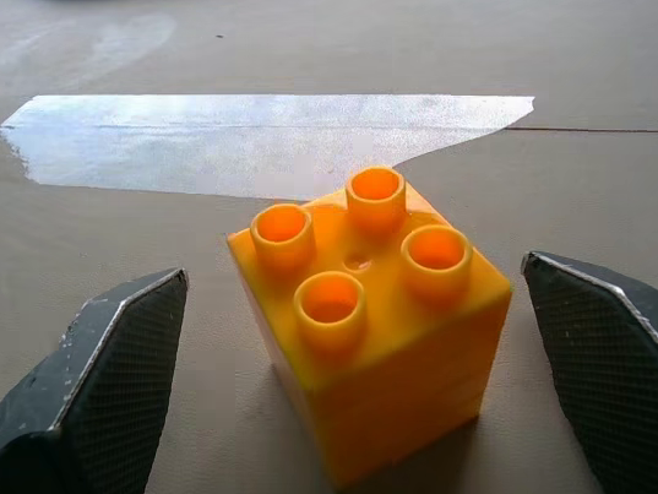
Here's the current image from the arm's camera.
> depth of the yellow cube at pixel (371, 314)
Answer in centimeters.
7.1 centimetres.
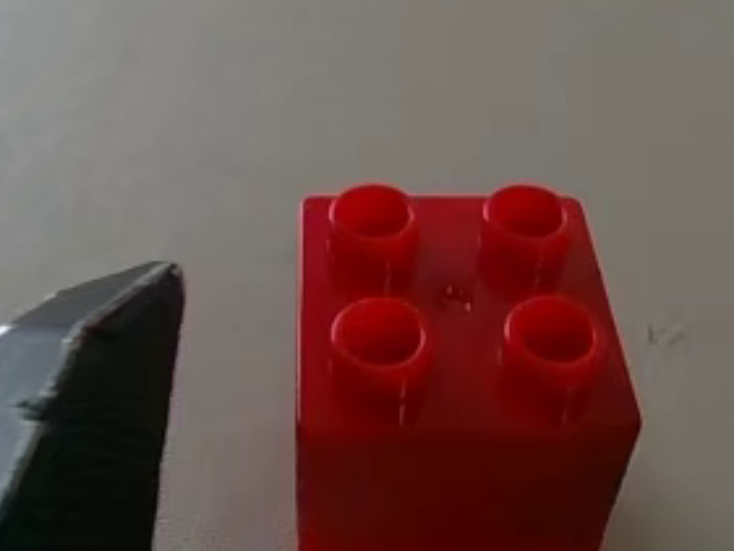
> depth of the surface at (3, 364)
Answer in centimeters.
7.4 centimetres.
